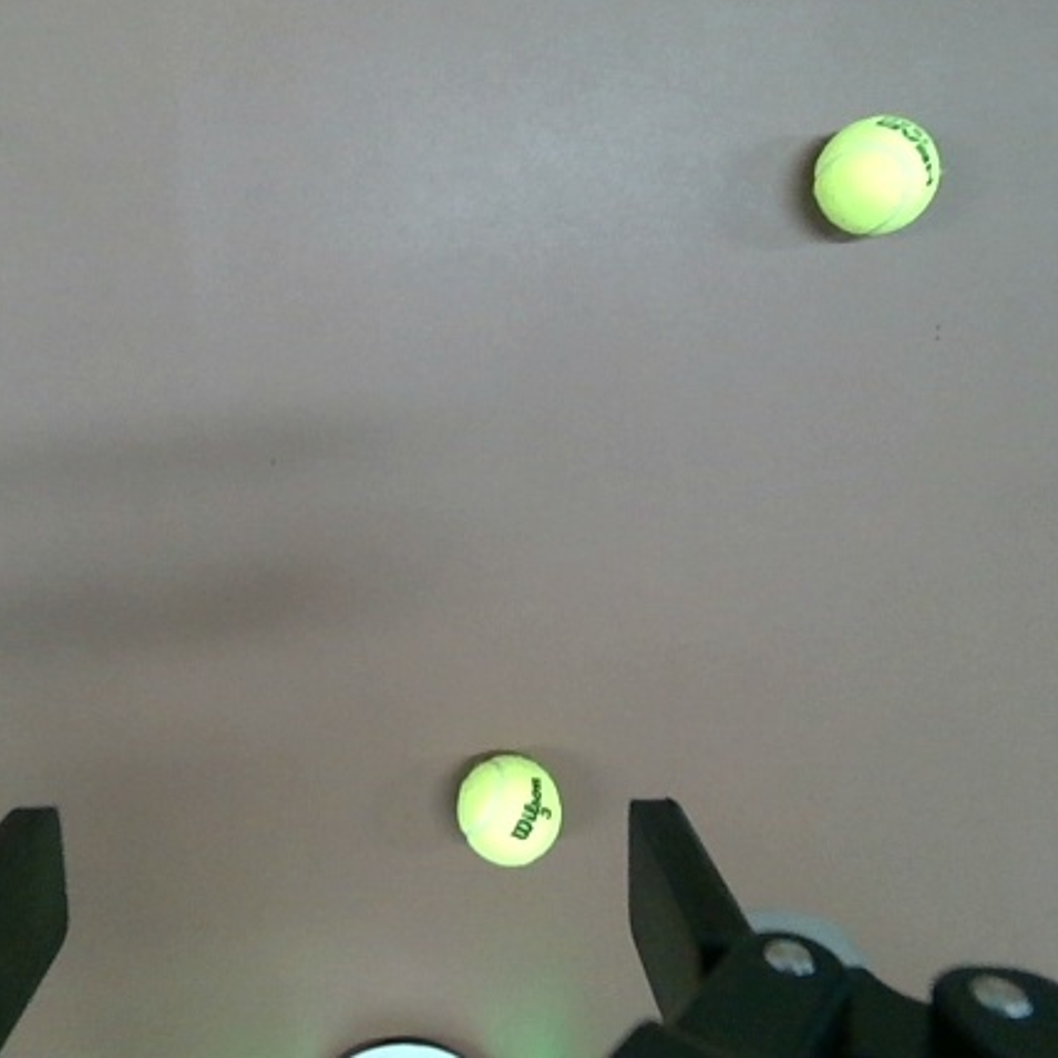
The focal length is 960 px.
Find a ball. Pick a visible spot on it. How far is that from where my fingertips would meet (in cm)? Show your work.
Where the fingertips would meet: pixel (347, 815), depth: about 16.4 cm
Ball: pixel (877, 175), depth: about 53.6 cm
Ahead = object depth - fingertip depth = 53.6 - 16.4 = 37.2 cm
Right of the fingertips: about 27.3 cm
Down from the fingertips: about -22.3 cm
Total distance = sqrt(ahead^2 + right^2 + down^2) = sqrt(37.2^2 + 27.3^2 + (-22.3)^2) = 51.2 cm
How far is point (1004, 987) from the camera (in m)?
0.10
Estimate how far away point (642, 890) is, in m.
0.15
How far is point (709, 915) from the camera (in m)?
0.12
